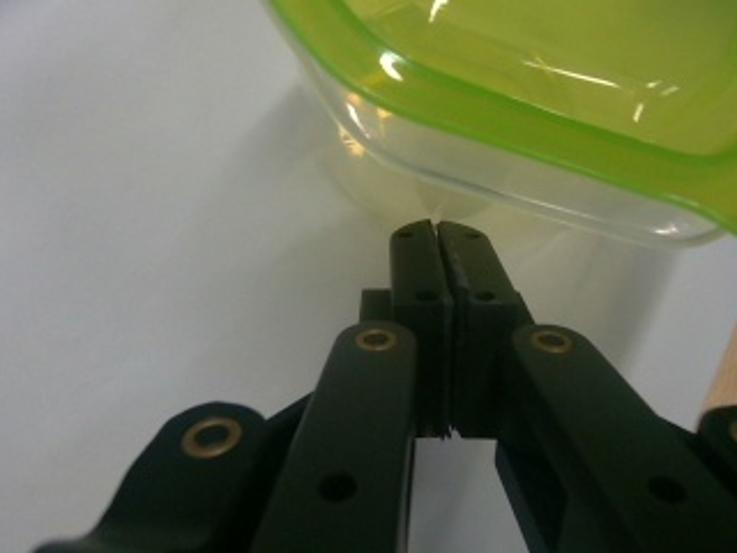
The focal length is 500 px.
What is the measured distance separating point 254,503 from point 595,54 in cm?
15.7

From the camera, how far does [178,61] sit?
0.126m

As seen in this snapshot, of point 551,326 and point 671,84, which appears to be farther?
point 671,84

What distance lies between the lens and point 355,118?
0.116m

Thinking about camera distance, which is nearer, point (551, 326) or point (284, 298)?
point (551, 326)

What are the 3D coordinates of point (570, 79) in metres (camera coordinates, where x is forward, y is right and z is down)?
(0.144, 0.060, -0.058)

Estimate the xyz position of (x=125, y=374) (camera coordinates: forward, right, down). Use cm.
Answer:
(10.3, -4.8, 2.0)

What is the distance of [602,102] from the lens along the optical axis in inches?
5.66

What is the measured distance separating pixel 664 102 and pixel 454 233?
99 mm

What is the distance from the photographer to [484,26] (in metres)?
0.141

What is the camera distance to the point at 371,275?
0.382 ft

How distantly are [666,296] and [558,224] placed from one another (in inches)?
1.39

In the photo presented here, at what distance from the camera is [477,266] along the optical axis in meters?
0.091

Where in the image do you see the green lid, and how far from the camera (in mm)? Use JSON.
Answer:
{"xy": [604, 79], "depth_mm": 148}

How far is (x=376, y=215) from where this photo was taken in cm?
11.8

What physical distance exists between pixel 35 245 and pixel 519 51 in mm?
131

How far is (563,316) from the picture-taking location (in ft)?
0.399

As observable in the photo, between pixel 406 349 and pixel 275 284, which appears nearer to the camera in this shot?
pixel 406 349
